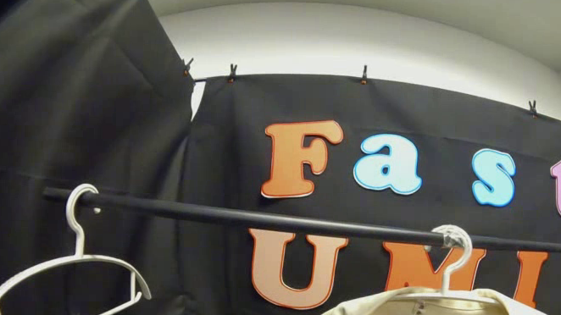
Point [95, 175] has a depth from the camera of 0.592 m.
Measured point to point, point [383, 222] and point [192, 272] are 0.643 m apart.
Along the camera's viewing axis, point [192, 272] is 0.774 m out.
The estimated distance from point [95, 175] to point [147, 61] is 0.527 m.
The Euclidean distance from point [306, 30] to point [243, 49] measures 0.400 m.
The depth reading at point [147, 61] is 0.864 m.
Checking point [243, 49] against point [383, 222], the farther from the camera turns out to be point [243, 49].
